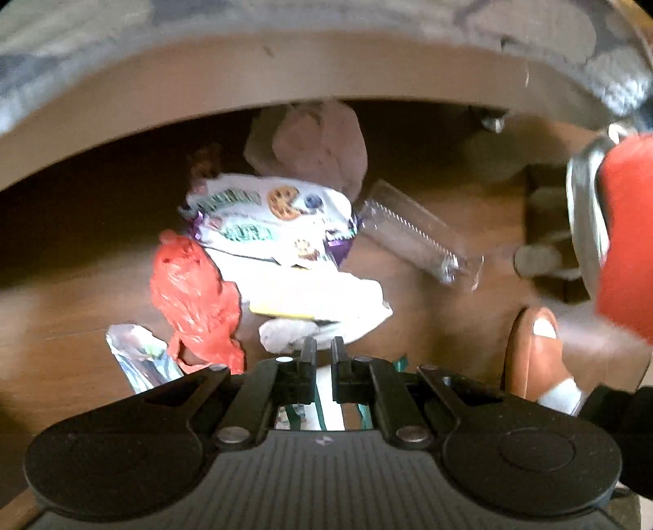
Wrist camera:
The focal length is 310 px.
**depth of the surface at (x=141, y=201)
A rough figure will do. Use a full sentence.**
Relative to the camera, the surface at (x=141, y=201) sits at a depth of 299 millimeters.

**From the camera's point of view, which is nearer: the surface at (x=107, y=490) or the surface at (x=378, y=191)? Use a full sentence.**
Of the two, the surface at (x=107, y=490) and the surface at (x=378, y=191), the one nearest the camera is the surface at (x=107, y=490).

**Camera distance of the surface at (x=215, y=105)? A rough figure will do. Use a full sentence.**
Seen from the camera, the surface at (x=215, y=105) lies at a depth of 136 millimeters.

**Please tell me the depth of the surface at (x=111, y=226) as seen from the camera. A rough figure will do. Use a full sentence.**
The depth of the surface at (x=111, y=226) is 292 millimeters.

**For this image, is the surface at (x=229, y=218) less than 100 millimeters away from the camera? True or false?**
False.

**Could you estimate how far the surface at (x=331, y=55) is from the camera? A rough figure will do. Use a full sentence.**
The surface at (x=331, y=55) lies at roughly 112 millimeters from the camera.

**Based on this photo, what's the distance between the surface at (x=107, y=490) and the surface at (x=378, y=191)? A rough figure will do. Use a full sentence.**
The straight-line distance between the surface at (x=107, y=490) and the surface at (x=378, y=191) is 366 millimeters.

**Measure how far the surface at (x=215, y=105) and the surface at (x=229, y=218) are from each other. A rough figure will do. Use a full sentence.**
Between the surface at (x=215, y=105) and the surface at (x=229, y=218), the distance is 152 millimeters.

